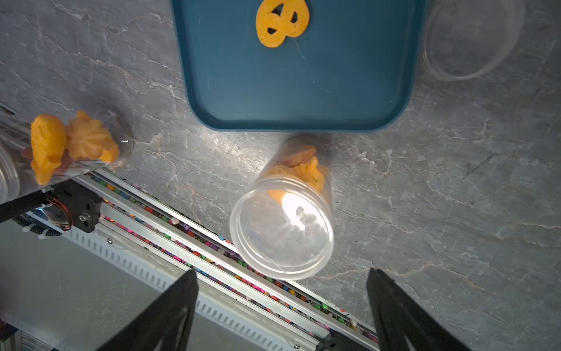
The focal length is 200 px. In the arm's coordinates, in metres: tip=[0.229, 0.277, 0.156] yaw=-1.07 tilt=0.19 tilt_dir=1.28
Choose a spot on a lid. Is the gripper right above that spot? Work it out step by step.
Lid: pixel (287, 199)
Spot straight below the gripper: (300, 174)
Gap right in the image ≈ -0.003 m
Gap up in the image ≈ 0.022 m (measured in the arm's xy plane; from this camera angle, the point appears below the landing spot)
Image right, in the arm's axes = (cos(yaw), sin(yaw)) = (cos(-1.07), sin(-1.07)) = (0.480, -0.877)
Image up, in the arm's axes = (-sin(yaw), cos(yaw)) = (0.877, 0.480)
Move = gap right × image right + gap up × image up = -0.003 × (0.480, -0.877) + 0.022 × (0.877, 0.480) = (0.018, 0.013) m
New position = tip + move = (0.229, 0.277) + (0.018, 0.013) = (0.247, 0.290) m
Distance to move = √(0.018² + 0.013²) = 0.022 m
Lined up (within 0.02 m)? 0.022 ≥ 0.02, so no
